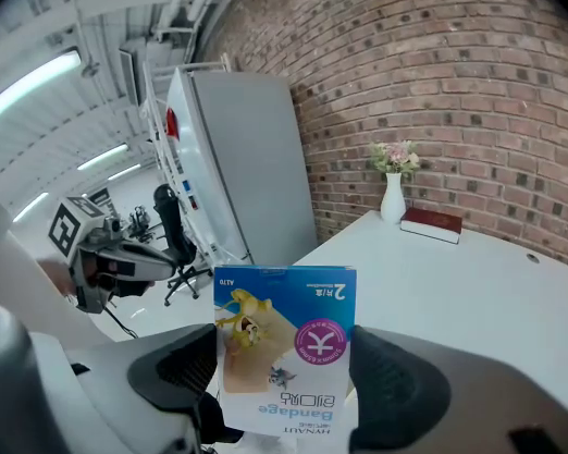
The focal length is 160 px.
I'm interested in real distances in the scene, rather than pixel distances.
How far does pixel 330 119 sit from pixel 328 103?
0.09 meters

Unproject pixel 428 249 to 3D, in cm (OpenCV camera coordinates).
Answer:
(50.2, 6.9, 46.5)

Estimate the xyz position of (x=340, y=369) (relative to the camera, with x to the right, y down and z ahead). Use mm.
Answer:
(32, 79, 70)

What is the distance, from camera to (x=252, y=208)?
2.674 feet

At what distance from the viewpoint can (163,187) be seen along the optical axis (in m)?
1.53

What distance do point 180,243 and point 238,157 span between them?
138.0 cm

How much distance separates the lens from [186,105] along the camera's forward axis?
0.53 meters

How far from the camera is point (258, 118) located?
2.445ft

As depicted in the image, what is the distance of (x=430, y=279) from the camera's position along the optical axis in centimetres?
36.3

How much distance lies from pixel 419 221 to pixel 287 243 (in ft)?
2.29

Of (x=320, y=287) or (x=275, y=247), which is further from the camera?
(x=275, y=247)

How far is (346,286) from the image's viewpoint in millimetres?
81

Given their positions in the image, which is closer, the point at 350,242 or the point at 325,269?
the point at 325,269

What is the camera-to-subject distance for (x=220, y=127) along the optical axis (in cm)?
64.3

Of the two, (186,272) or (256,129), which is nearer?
(256,129)

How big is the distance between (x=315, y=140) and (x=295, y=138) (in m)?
0.13

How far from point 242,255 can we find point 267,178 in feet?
1.38

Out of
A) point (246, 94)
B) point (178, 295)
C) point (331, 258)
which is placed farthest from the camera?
point (178, 295)

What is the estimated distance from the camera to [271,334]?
7.7 cm

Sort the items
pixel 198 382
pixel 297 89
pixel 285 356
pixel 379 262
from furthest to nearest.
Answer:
pixel 297 89
pixel 379 262
pixel 285 356
pixel 198 382

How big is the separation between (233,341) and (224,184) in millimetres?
723

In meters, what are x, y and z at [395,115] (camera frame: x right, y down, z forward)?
(0.481, -0.490, 0.572)

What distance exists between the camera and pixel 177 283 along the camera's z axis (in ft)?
5.80
